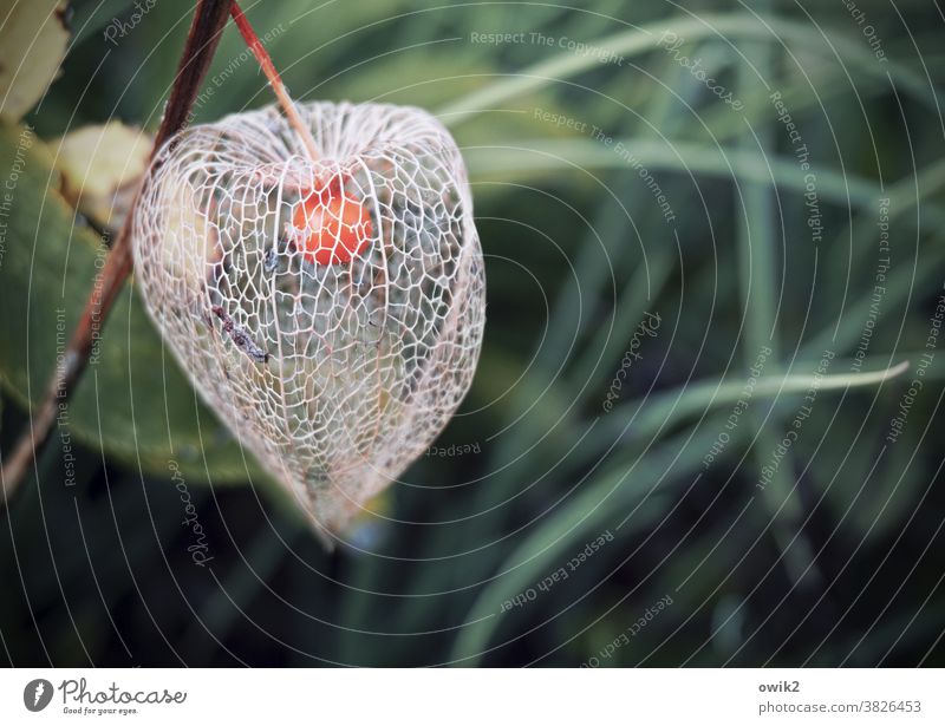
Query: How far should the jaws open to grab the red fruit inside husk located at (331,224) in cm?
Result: It measures about 1 cm.
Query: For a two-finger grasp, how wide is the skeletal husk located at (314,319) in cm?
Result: The skeletal husk located at (314,319): about 4 cm.
